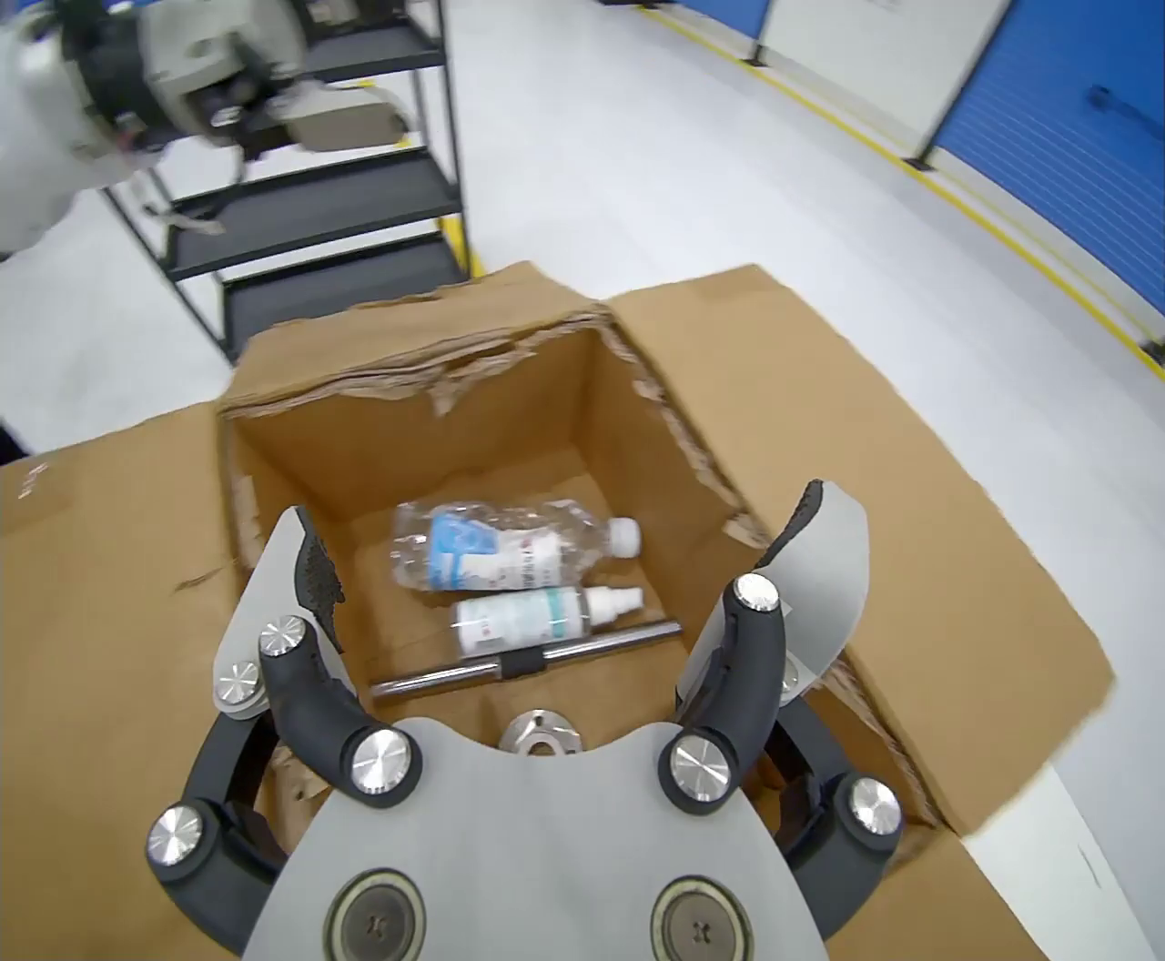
**Measure the white spray bottle for me, longest side. [m] Format: JSON**
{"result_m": 0.135}

**I want the one farther from the camera, the metal rod or the black shelf rack. Format: JSON**
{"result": "black shelf rack"}

**Edge to edge, how wide is the white spray bottle in m? Format: JSON**
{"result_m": 0.037}

**What's the depth to the white spray bottle in m? Format: JSON**
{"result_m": 0.300}

